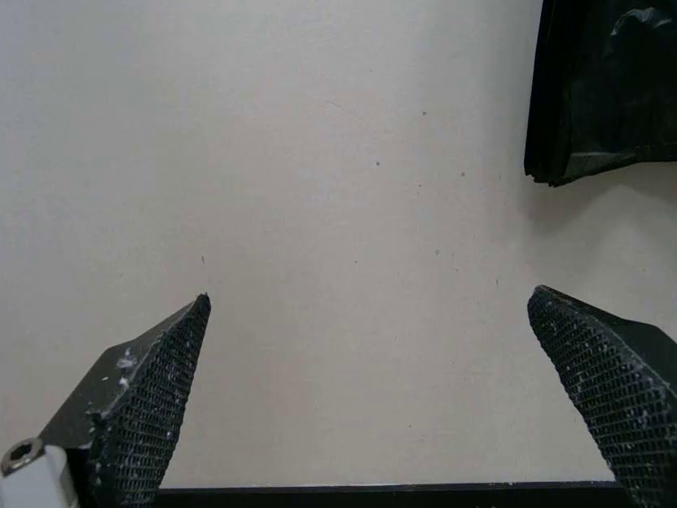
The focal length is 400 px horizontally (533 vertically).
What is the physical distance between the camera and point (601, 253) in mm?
492

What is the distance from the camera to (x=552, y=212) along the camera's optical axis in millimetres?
491

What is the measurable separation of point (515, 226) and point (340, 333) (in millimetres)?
253

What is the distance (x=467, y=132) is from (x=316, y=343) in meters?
0.291

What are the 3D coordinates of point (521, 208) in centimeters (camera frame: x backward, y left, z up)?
(-49.5, -22.9, 4.2)

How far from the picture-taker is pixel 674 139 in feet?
1.350

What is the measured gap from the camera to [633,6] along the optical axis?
386 mm

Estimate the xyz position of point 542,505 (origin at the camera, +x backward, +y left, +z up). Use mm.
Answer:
(-569, -298, -276)

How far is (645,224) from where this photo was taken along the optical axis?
47.8 cm

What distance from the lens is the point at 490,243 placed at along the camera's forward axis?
50.9cm

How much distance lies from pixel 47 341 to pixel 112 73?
33.4 cm

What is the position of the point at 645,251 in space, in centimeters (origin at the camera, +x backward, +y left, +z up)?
(-48.4, -37.7, 0.2)

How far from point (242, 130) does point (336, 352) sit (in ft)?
0.859

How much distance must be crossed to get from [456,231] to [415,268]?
6.4cm

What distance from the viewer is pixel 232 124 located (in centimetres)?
52.0

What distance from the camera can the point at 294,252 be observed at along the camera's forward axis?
1.786 ft

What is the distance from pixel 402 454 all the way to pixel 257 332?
10.08 inches

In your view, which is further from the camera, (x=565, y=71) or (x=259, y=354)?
(x=259, y=354)

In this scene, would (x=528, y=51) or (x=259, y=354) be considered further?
(x=259, y=354)

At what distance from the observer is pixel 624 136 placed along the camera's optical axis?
1.367 ft

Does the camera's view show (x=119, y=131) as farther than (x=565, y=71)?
Yes
